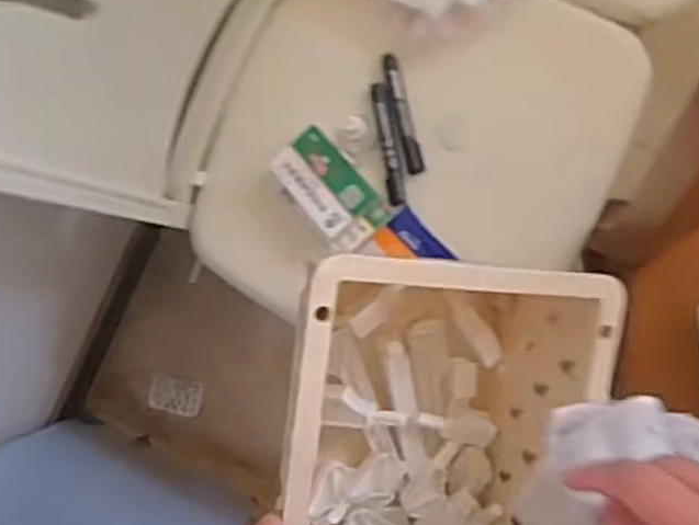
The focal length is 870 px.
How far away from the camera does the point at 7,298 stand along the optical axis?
966 mm

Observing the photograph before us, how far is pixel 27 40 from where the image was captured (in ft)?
2.230

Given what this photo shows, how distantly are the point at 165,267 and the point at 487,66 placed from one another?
67.0 centimetres

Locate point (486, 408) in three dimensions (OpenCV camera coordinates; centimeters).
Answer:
(10.3, 11.0, 65.3)

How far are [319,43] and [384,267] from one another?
0.510 metres

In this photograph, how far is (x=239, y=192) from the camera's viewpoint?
38.74 inches

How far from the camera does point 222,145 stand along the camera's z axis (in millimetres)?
966

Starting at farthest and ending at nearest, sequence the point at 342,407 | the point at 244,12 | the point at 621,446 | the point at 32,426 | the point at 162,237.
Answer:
the point at 162,237 > the point at 32,426 > the point at 244,12 > the point at 342,407 > the point at 621,446

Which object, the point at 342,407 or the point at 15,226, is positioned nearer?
the point at 342,407

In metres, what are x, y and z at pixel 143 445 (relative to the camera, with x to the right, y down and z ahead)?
(-0.349, 0.310, 1.435)

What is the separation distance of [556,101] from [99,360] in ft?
2.654

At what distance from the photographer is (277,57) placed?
946 millimetres

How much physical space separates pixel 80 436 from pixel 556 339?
98.9 centimetres

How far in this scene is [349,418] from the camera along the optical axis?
23.80 inches

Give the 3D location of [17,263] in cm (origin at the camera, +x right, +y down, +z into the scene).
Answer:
(-37.6, 0.1, 96.2)

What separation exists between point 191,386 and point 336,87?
2.055 feet

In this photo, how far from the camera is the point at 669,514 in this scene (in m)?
0.395

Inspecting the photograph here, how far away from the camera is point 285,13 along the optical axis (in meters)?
0.935

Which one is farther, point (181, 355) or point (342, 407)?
point (181, 355)

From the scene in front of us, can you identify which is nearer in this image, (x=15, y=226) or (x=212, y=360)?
(x=15, y=226)

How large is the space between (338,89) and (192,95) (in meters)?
0.162

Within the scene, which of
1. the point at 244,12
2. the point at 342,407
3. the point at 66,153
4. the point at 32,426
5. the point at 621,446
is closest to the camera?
the point at 621,446

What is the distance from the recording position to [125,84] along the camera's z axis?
2.674ft
